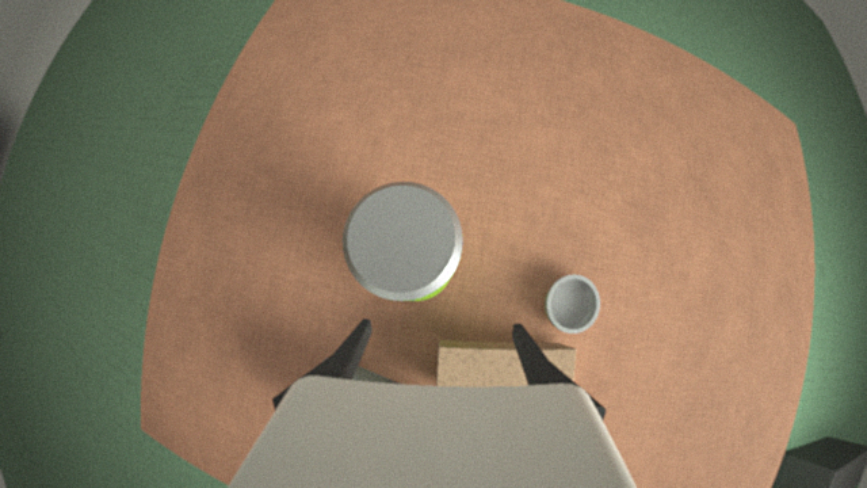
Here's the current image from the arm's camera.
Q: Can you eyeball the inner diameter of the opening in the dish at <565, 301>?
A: Approximately 0.045 m.
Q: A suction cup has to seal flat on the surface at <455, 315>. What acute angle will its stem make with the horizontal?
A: Approximately 90°.
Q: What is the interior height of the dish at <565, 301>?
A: Approximately 0.012 m.
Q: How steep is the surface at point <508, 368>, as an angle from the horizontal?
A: Approximately 0°.
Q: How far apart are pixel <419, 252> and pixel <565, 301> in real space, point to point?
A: Approximately 0.174 m.
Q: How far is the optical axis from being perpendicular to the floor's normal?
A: Approximately 80°.
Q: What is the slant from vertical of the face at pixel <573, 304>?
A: Approximately 90°.
